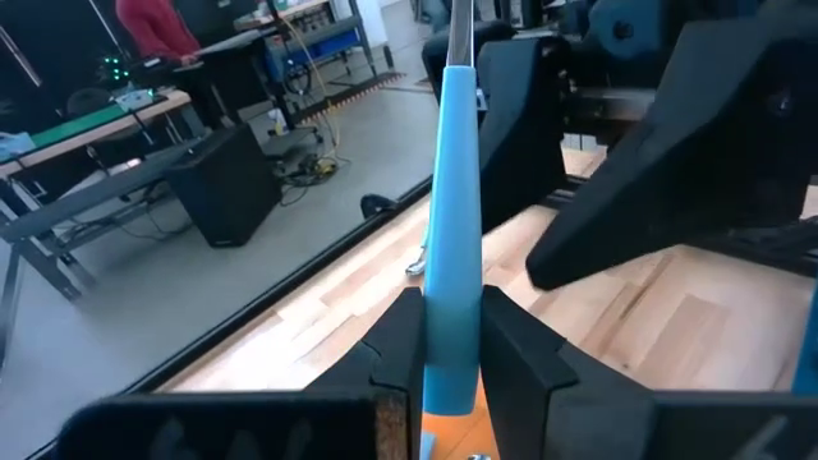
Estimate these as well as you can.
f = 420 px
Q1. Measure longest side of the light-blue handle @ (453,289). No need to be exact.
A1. ~4 inches.

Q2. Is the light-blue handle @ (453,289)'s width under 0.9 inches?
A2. Yes.

